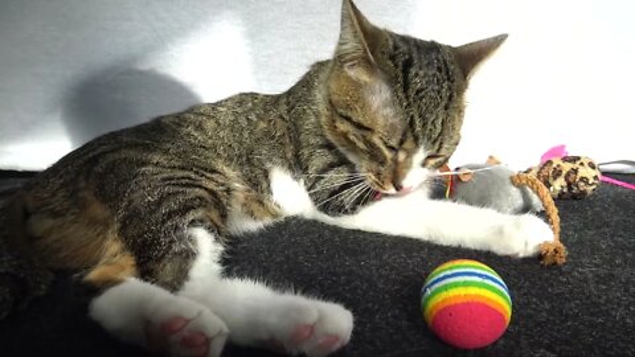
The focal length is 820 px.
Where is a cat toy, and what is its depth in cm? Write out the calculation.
Location: (507, 198)
Edges: (446, 165), (566, 251)
Span in the image = √((566 - 446)² + (251 - 165)²) = 148 px
Actual span ≈ 8.3 cm
Depth = focal length × actual span / span in the image = 820 × 8.3 / 148 = 46.0 cm
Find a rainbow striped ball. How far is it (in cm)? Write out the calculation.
Location: (466, 304)
Edges: (430, 274), (502, 335)
Span in the image = √((502 - 430)² + (335 - 274)²) = 94 px
Actual span ≈ 3.8 cm
Depth = focal length × actual span / span in the image = 820 × 3.8 / 94 = 33.1 cm
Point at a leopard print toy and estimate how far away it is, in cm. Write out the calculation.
Location: (568, 176)
Edges: (525, 172), (598, 179)
Span in the image = √((598 - 525)² + (179 - 172)²) = 73 px
Actual span ≈ 4.4 cm
Depth = focal length × actual span / span in the image = 820 × 4.4 / 73 = 49.4 cm
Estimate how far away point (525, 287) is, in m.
0.378
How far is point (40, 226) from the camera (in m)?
0.390
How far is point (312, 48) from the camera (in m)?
0.621
